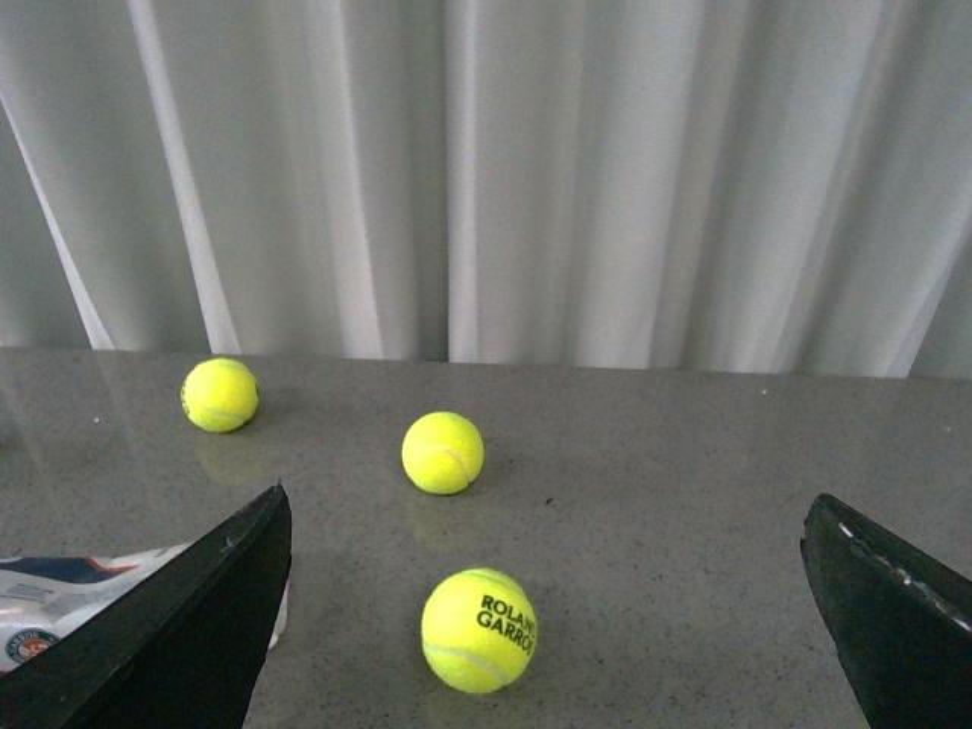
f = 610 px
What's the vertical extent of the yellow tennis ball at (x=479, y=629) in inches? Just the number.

2.6

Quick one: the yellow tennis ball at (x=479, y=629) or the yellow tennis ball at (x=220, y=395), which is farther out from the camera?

yellow tennis ball at (x=220, y=395)

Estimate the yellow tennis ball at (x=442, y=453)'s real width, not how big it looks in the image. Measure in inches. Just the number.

2.6

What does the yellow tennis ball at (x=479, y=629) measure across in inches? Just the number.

2.6

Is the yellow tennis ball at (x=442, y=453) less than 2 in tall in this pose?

no

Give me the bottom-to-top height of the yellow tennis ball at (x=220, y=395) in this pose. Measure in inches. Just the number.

2.5

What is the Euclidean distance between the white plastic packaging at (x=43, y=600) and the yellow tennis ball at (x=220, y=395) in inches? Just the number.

9.5

